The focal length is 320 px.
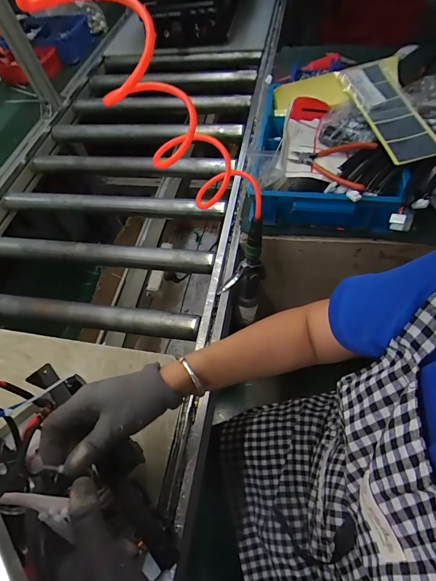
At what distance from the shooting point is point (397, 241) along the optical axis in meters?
0.577

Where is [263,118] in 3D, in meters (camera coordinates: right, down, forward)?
(0.102, -0.383, 0.704)

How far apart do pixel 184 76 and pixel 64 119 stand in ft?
1.453

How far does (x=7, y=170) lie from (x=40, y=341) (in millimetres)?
584

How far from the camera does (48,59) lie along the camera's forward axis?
115.6 centimetres

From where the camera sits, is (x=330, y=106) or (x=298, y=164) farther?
(x=330, y=106)

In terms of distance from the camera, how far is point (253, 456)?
0.591 metres

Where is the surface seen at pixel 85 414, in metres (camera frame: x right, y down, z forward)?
(-0.137, 0.127, 0.326)

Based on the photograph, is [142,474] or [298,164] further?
[298,164]

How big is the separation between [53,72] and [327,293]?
1.303 meters

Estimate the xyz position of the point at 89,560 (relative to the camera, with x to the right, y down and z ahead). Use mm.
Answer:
(-110, 230, 271)

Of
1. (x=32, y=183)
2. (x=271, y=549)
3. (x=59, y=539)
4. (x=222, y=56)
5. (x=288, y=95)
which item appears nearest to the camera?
(x=59, y=539)

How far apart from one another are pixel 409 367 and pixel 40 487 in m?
0.380

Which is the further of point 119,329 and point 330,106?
point 330,106

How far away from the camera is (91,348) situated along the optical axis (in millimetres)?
551

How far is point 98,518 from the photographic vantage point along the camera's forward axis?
0.293 meters

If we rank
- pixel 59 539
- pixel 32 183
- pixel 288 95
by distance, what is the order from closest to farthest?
pixel 59 539 → pixel 288 95 → pixel 32 183

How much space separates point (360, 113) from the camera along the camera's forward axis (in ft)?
2.044

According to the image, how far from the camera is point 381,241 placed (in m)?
0.581

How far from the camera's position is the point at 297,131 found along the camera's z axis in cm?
64.3

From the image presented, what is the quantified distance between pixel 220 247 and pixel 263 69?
76.7 centimetres

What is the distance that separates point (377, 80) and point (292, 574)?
0.912 m

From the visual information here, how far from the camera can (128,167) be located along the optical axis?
859 mm
